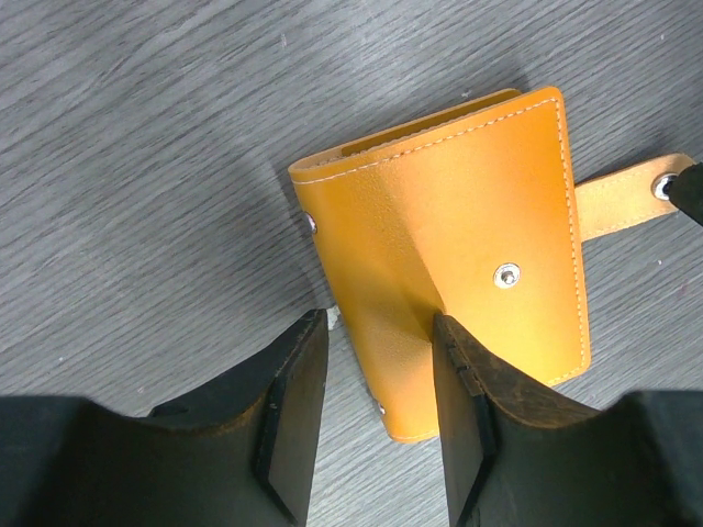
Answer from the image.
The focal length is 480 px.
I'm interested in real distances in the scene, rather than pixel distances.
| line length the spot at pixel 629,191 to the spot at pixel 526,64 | 6cm |
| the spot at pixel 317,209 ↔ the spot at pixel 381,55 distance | 5cm |
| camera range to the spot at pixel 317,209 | 13cm |
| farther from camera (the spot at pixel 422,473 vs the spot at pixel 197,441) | The spot at pixel 422,473 |
